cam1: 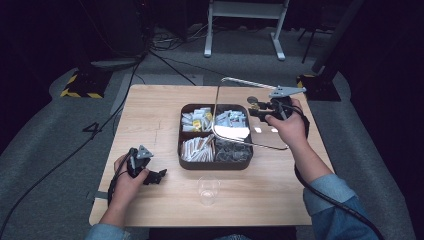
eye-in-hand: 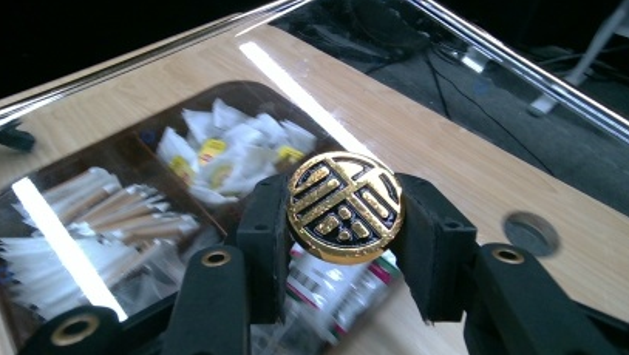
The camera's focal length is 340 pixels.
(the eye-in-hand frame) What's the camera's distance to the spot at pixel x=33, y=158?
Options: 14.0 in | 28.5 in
14.0 in
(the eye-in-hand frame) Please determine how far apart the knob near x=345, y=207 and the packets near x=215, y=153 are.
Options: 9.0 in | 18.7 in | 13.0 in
9.0 in
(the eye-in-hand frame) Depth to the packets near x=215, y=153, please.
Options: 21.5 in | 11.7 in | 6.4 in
11.7 in
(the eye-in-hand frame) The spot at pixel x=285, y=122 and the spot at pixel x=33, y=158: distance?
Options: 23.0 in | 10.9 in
10.9 in
